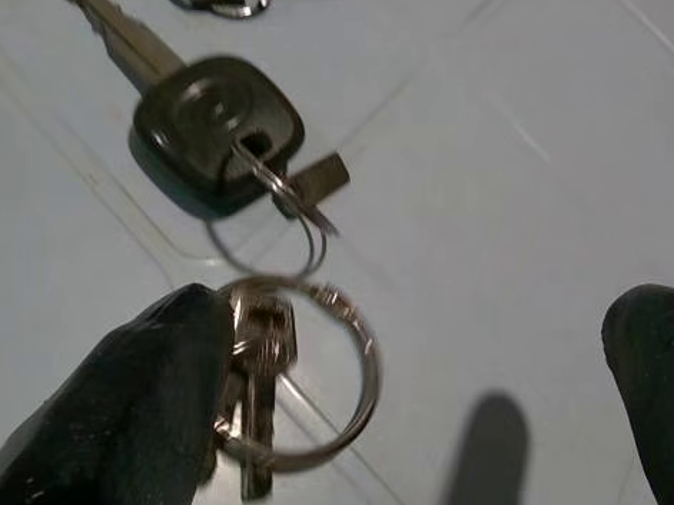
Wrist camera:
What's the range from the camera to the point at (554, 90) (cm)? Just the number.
18.7
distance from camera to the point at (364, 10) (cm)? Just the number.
17.1
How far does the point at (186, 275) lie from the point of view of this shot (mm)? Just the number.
119
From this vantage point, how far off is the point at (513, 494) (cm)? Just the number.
12.0
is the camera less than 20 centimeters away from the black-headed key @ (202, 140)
Yes
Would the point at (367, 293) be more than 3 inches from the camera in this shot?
Yes
